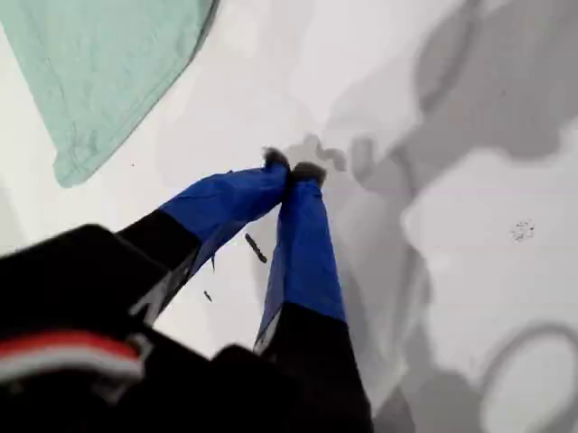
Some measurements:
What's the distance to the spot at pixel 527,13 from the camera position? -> 16.0 cm
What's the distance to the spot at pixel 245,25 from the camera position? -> 21.9 cm
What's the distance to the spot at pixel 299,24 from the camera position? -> 20.5 cm
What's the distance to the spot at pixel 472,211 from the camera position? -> 17.6 cm
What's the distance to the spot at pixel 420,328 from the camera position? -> 19.2 cm
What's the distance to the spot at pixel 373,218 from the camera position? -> 19.7 cm
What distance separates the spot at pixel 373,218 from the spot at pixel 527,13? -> 9.6 cm
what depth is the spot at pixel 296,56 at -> 20.7 cm
